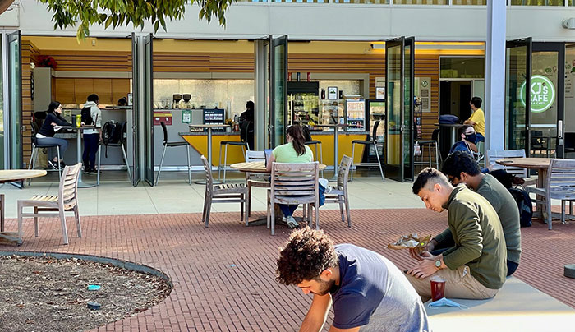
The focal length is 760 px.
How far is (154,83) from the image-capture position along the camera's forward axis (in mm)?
20172

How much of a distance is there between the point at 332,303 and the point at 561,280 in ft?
12.1

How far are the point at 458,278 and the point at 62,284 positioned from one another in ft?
11.1

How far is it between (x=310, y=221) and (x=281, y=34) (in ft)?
20.6

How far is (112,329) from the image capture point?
477 centimetres

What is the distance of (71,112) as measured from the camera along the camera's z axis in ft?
55.4

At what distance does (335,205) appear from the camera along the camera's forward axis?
10977 mm

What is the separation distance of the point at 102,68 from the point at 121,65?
0.50 m

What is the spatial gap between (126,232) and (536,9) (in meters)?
10.1

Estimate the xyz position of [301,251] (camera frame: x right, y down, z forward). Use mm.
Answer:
(46, 294, 2607)

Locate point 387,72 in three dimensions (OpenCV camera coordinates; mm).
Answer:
(1986, -1856, 15172)

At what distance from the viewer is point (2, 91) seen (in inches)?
519

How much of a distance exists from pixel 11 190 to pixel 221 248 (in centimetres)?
663

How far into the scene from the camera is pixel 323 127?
16.9m

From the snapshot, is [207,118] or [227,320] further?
[207,118]

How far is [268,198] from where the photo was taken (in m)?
8.66

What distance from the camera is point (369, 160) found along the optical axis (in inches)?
694

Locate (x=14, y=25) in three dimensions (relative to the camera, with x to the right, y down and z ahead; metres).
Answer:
(-4.69, -2.42, 13.09)

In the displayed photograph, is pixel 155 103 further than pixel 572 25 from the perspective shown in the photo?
Yes

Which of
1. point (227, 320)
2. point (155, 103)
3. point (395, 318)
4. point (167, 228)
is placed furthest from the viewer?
point (155, 103)

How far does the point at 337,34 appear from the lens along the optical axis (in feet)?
47.2

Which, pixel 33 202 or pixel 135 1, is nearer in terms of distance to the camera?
pixel 135 1

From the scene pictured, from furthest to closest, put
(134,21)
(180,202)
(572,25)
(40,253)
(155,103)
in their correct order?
(155,103) → (572,25) → (180,202) → (40,253) → (134,21)
